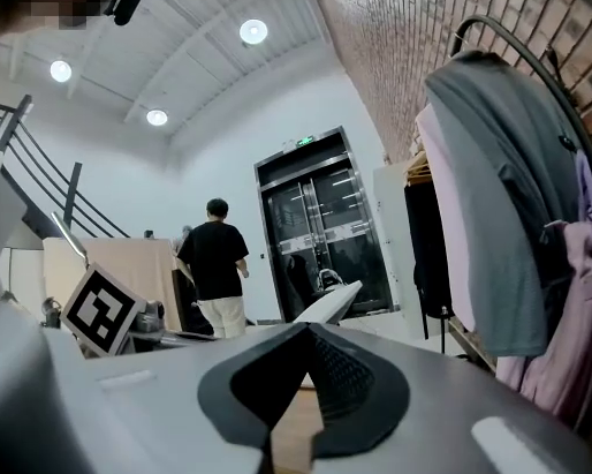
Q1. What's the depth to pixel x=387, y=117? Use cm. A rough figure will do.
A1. 172 centimetres

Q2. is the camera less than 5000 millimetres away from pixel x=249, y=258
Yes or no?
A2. Yes

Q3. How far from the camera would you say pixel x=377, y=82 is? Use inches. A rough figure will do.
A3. 59 inches

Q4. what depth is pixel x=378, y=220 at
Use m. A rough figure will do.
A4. 2.51 metres

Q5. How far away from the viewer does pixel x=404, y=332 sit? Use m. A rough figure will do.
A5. 1.62 metres

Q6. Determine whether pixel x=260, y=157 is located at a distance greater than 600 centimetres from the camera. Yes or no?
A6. No

